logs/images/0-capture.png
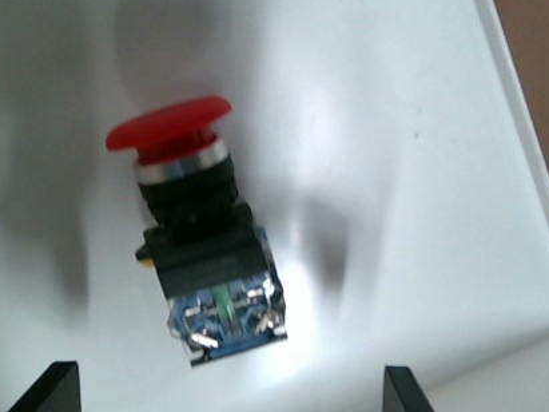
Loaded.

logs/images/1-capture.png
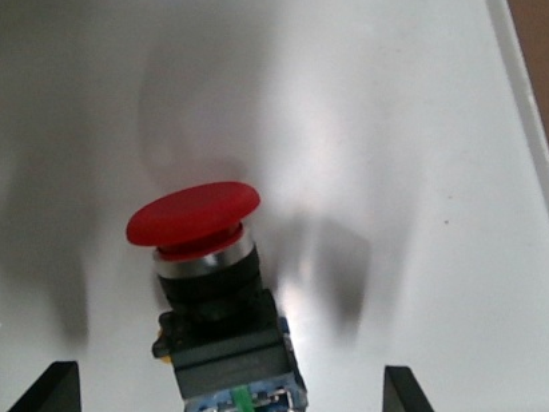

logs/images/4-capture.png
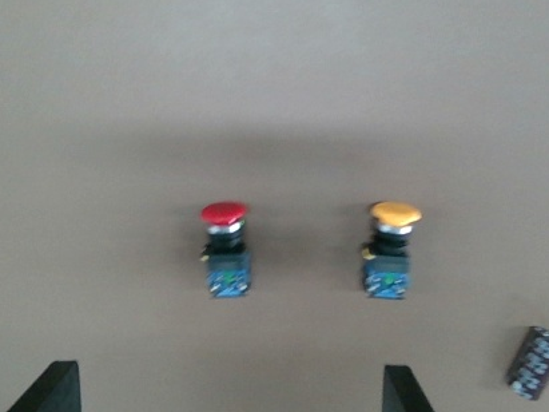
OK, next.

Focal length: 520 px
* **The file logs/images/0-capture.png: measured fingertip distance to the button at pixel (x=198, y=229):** 2.0 in
